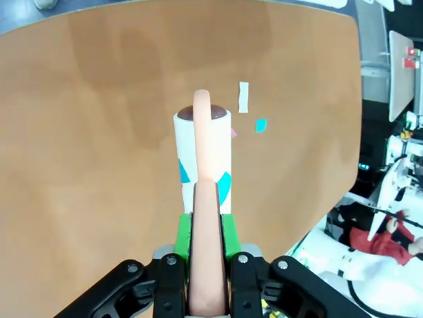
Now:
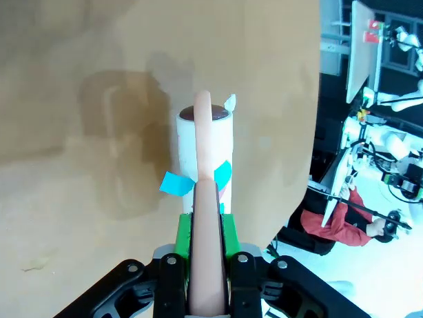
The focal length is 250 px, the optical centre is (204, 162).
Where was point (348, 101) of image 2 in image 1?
[390, 120]
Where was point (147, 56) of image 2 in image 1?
[281, 56]
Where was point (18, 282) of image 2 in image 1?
hidden
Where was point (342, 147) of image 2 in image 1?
[386, 163]
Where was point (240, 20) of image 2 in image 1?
[315, 45]
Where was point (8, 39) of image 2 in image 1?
[239, 34]
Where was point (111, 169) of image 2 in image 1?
[265, 102]
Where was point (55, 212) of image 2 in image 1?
[243, 113]
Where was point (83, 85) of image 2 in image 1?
[260, 61]
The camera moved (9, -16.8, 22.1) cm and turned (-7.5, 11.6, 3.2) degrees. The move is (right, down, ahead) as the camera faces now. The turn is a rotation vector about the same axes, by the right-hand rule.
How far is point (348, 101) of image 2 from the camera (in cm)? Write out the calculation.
Same point in image 1: (390, 120)
Lens distortion: too large to triangulate
Estimated depth ≈ 123.4 cm
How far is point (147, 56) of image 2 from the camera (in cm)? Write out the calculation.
Same point in image 1: (281, 56)
Lens distortion: too large to triangulate
Estimated depth ≈ 18.3 cm
